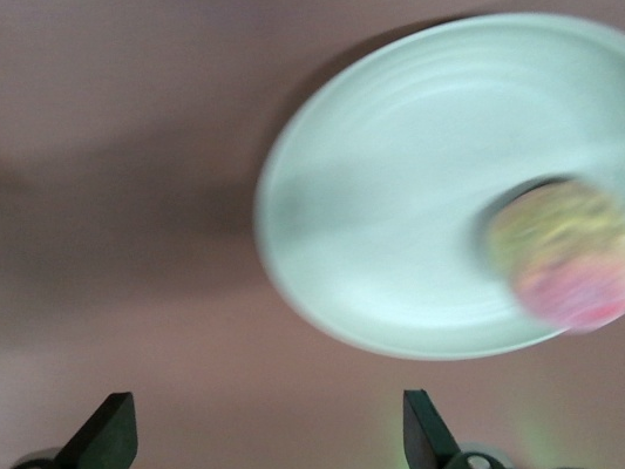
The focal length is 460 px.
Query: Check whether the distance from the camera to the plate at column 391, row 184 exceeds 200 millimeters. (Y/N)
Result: Y.
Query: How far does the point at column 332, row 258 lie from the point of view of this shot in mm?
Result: 288 millimeters.
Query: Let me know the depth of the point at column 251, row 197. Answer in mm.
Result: 271 millimeters.
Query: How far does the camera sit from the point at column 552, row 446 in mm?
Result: 431 millimeters.
